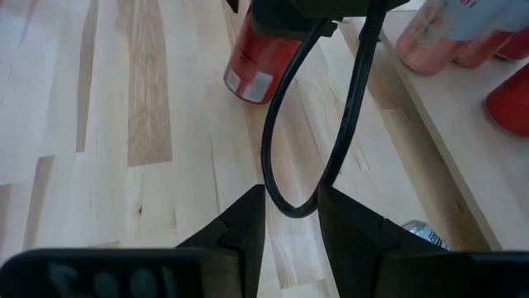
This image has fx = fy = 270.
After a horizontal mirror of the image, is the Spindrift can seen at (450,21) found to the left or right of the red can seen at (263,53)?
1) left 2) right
1) left
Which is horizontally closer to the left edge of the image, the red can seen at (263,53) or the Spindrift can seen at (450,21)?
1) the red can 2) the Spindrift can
1) the red can
